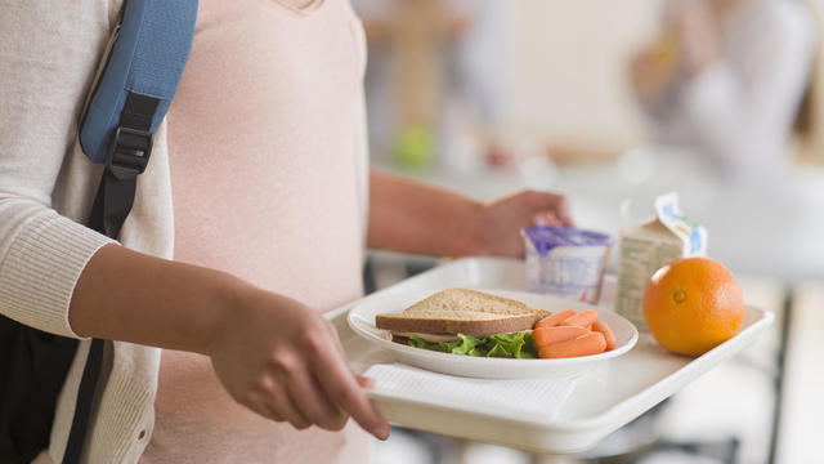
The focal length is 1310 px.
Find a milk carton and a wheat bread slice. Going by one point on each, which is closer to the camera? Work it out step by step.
Milk carton: pixel (654, 253), depth ≈ 118.3 cm
Wheat bread slice: pixel (461, 315), depth ≈ 105.2 cm
Depths: 105.2 < 118.3
Answer: wheat bread slice
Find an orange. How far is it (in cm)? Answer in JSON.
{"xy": [693, 306], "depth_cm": 106.6}
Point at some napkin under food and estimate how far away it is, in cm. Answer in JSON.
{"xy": [478, 389], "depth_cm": 94.6}
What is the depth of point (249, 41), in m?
1.06
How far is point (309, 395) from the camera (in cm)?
86.7
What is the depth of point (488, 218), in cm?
134.5
